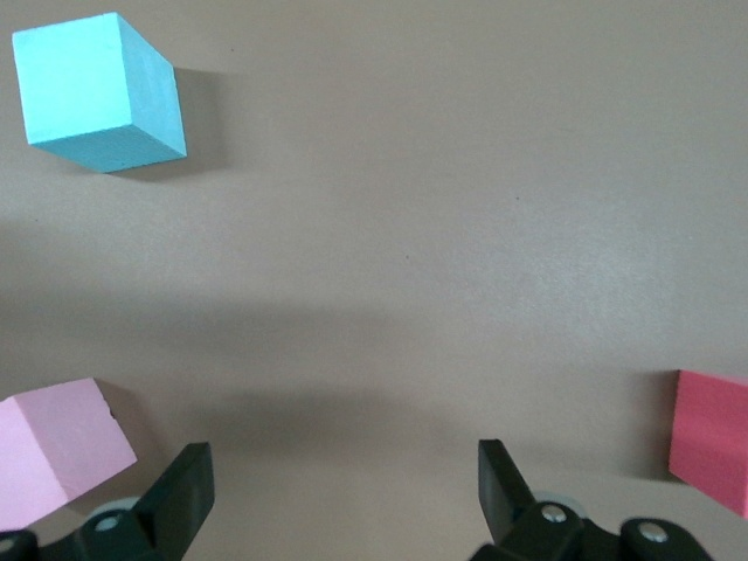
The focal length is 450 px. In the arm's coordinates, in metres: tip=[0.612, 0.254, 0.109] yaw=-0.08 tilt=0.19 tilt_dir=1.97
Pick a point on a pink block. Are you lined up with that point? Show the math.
Pink block: pixel (63, 441)
Spot straight below the gripper: (373, 389)
Gap right in the image ≈ -0.165 m
Gap up in the image ≈ -0.020 m
Image right, in the arm's axes = (cos(yaw), sin(yaw)) = (cos(-0.08), sin(-0.08)) = (0.997, -0.080)
Image up, in the arm's axes = (-sin(yaw), cos(yaw)) = (0.080, 0.997)
Move = gap right × image right + gap up × image up = -0.165 × (0.997, -0.080) + (-0.020) × (0.080, 0.997) = (-0.166, -0.007) m
New position = tip + move = (0.612, 0.254) + (-0.166, -0.007) = (0.446, 0.247) m
Distance to move = √((-0.166)² + (-0.007)²) = 0.166 m
Lined up (within 0.02 m)? 0.166 ≥ 0.02, so no
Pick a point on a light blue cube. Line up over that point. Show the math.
Light blue cube: pixel (99, 99)
Spot straight below the gripper: (373, 389)
Gap right in the image ≈ -0.137 m
Gap up in the image ≈ 0.161 m
Image right, in the arm's axes = (cos(yaw), sin(yaw)) = (cos(-0.08), sin(-0.08)) = (0.997, -0.080)
Image up, in the arm's axes = (-sin(yaw), cos(yaw)) = (0.080, 0.997)
Move = gap right × image right + gap up × image up = -0.137 × (0.997, -0.080) + 0.161 × (0.080, 0.997) = (-0.124, 0.171) m
New position = tip + move = (0.612, 0.254) + (-0.124, 0.171) = (0.488, 0.425) m
Distance to move = √((-0.124)² + 0.171²) = 0.211 m
Lined up before the move (within 0.02 m)? 0.211 ≥ 0.02, so no
